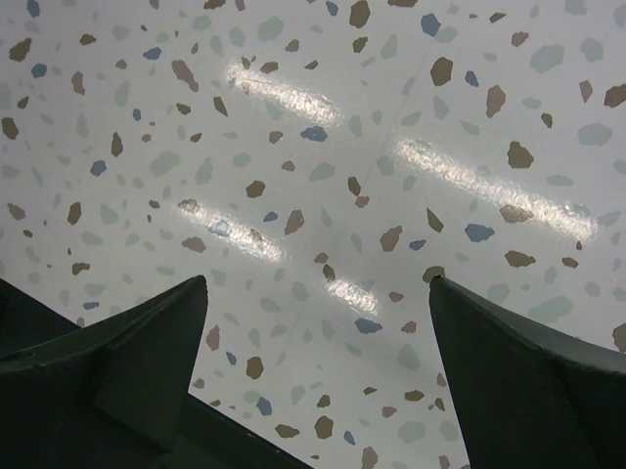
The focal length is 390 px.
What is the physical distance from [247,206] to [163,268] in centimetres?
8.9

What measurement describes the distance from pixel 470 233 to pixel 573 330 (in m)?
0.094

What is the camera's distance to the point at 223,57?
291mm

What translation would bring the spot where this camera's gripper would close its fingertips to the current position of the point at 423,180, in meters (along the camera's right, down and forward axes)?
(0.073, -0.060, 0.119)

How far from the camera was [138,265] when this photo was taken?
319 millimetres

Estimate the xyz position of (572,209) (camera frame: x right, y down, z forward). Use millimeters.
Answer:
(166, -20, 251)

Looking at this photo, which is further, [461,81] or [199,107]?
[199,107]

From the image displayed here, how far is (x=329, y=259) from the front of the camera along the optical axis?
28.6cm

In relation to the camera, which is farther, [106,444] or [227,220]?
[227,220]

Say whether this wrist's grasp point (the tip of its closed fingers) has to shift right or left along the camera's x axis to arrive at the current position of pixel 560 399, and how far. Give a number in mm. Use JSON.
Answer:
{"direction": "right", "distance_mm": 45}

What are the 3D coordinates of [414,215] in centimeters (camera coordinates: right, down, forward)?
(6.6, -1.8, 27.2)

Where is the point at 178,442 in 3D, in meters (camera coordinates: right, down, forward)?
(-0.119, 0.169, 0.320)

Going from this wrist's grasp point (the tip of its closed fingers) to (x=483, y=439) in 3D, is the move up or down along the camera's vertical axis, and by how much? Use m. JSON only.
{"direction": "down", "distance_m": 0.035}

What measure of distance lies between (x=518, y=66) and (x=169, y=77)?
255 millimetres

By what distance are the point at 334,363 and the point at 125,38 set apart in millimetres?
306

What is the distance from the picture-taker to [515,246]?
0.851ft

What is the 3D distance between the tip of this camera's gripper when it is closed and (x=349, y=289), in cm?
13.8

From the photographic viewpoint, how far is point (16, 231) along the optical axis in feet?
1.119

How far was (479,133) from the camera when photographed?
0.259 meters

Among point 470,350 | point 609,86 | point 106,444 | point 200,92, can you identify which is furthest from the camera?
point 200,92

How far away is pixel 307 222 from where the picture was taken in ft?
0.943

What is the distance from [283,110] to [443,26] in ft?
0.407

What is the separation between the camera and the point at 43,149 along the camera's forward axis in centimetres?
32.9

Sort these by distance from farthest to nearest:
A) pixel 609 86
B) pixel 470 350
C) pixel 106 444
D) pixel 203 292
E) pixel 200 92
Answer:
1. pixel 200 92
2. pixel 609 86
3. pixel 203 292
4. pixel 470 350
5. pixel 106 444

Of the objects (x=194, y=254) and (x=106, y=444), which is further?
(x=194, y=254)

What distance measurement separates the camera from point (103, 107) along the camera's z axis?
31.5 cm

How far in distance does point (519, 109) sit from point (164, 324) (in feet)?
0.830
